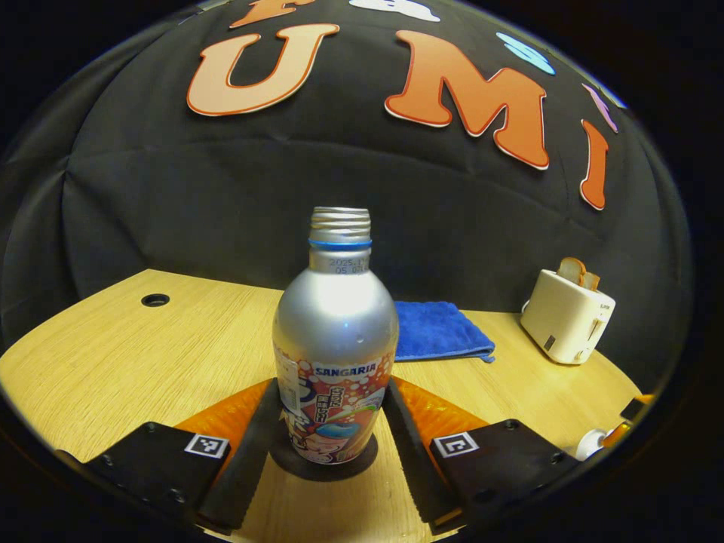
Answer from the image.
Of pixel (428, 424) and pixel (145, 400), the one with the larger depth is pixel (145, 400).
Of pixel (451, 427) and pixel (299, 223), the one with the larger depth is pixel (299, 223).
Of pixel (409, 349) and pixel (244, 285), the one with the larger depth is pixel (244, 285).
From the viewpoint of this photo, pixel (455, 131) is 13 in away.
